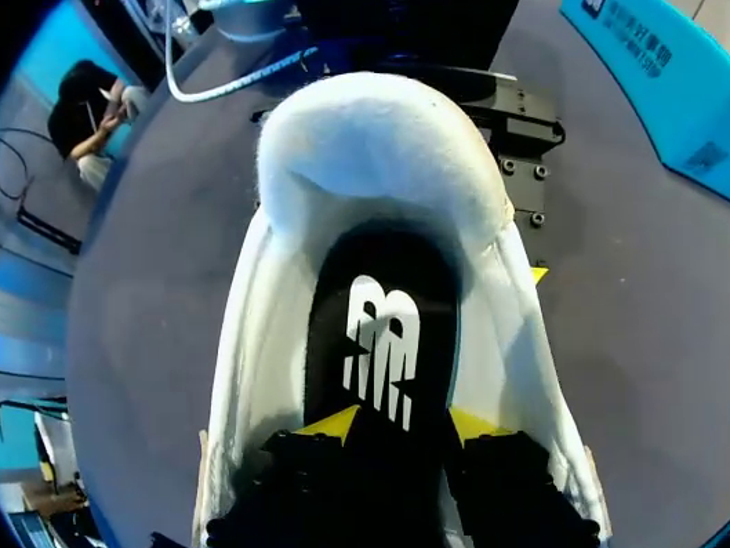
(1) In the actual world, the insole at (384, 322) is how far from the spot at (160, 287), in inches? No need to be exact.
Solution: Approx. 7 in
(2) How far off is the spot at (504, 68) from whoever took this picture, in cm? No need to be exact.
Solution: Approx. 19 cm
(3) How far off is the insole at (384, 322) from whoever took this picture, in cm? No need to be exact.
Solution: Approx. 10 cm
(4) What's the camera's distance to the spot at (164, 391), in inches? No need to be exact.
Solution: Approx. 6 in
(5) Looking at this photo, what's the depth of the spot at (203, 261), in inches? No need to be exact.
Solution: Approx. 7 in
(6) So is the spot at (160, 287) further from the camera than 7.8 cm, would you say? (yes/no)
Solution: Yes
